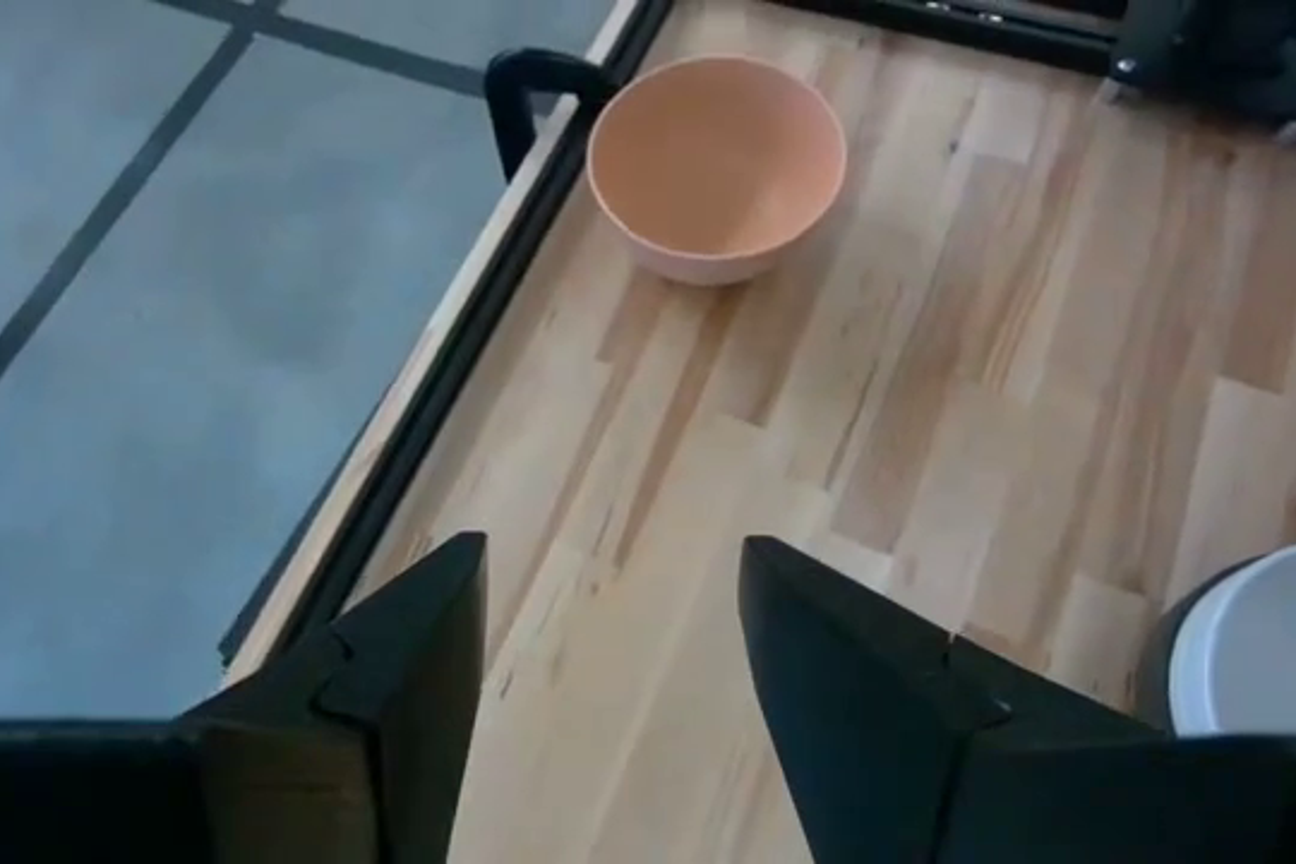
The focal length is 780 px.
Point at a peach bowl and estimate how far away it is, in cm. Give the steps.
Location: (721, 135)
Endpoints: (633, 82), (793, 242)
Apparent size = √((793 - 633)² + (242 - 82)²) = 226 px
Physical size ≈ 14.3 cm
Distance = focal length × physical size / apparent size = 780 × 14.3 / 226 = 49.4 cm
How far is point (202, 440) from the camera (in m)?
1.484
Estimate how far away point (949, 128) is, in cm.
53.0
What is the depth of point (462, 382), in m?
0.499
